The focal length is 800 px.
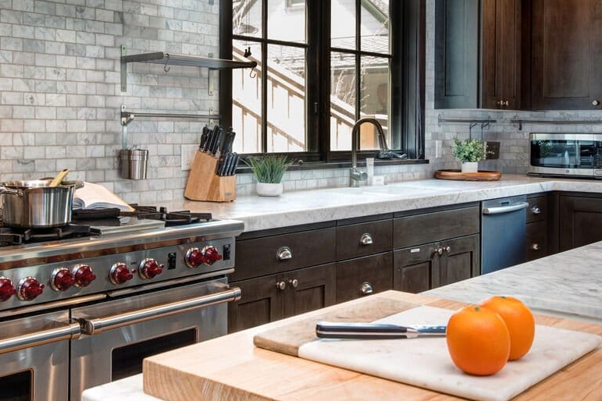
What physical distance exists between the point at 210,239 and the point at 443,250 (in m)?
1.83

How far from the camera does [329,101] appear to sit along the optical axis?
4.69m

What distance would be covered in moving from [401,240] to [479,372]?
9.97ft

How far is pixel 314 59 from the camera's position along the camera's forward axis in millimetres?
4584

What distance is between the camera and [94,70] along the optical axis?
10.7 feet

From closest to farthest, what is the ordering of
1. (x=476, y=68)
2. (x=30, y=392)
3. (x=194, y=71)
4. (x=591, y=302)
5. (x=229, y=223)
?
1. (x=591, y=302)
2. (x=30, y=392)
3. (x=229, y=223)
4. (x=194, y=71)
5. (x=476, y=68)

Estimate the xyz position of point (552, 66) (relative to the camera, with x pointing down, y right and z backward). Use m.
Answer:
(-0.95, 1.75, -5.86)

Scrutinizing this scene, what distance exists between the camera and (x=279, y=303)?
3.24m

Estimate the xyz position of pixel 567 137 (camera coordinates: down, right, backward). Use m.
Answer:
(-0.43, 1.78, -5.67)

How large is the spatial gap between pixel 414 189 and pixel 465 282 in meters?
2.72

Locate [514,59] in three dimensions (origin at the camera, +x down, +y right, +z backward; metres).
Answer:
(-1.01, 1.50, -5.85)

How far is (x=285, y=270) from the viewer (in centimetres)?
327

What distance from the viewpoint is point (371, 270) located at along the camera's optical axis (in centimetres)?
379

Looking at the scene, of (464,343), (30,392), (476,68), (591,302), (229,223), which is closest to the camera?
(464,343)

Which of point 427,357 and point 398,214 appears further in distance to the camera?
point 398,214

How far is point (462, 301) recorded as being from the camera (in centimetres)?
161

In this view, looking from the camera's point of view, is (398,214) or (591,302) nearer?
(591,302)

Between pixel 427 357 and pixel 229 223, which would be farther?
pixel 229 223

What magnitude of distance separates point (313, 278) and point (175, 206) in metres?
0.66

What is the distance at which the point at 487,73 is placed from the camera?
5.52 metres

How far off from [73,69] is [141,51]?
40cm

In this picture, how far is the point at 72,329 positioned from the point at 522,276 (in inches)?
50.9

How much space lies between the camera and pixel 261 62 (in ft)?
13.9
